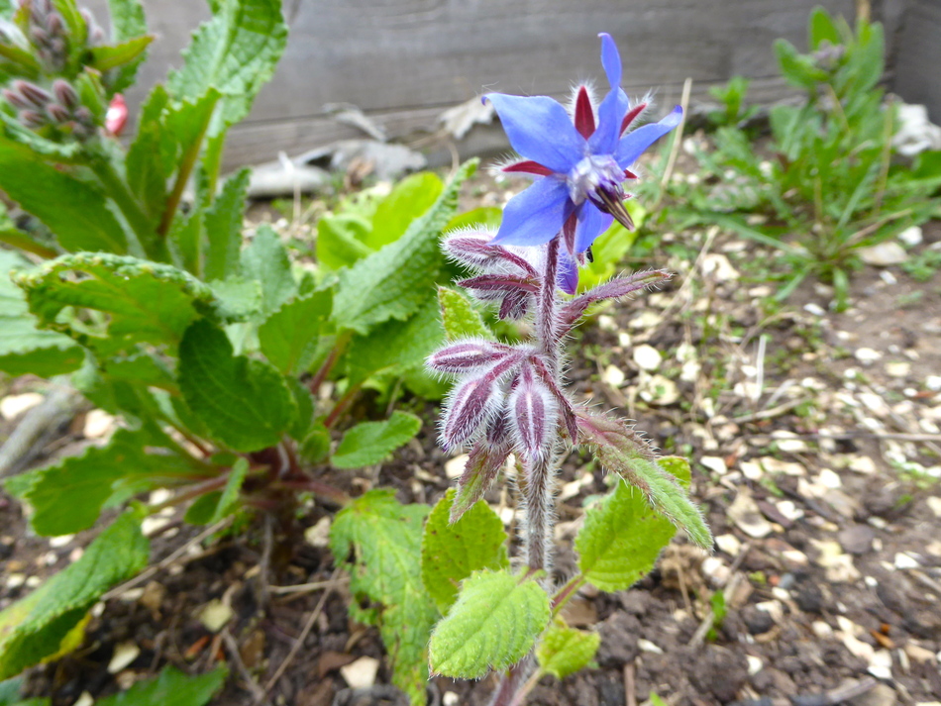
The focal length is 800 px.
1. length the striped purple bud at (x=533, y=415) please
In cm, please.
1.2 cm
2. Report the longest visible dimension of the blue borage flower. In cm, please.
2.6 cm
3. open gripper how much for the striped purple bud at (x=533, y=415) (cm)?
0.6 cm
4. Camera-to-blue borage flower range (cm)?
8.4 cm
